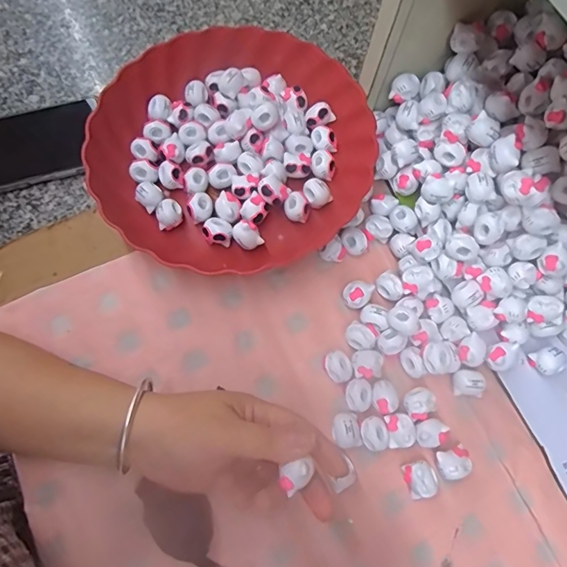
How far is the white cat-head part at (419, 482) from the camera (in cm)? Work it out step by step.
Opposite edges: (416, 461), (428, 498)
Actual size ≈ 3.0 cm
Apparent size = √((428 − 416)² + (498 − 461)²) = 39 px
Focal length ≈ 450 px
Distance from the camera = focal length × actual size ÷ apparent size = 450 × 3.0 ÷ 39 = 34.6 cm
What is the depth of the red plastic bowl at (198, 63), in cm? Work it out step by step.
Opposite edges: (83, 150), (378, 150)
Actual size ≈ 26.8 cm
Apparent size = 378 − 83 = 295 px
Distance from the camera = focal length × actual size ÷ apparent size = 450 × 26.8 ÷ 295 = 40.9 cm
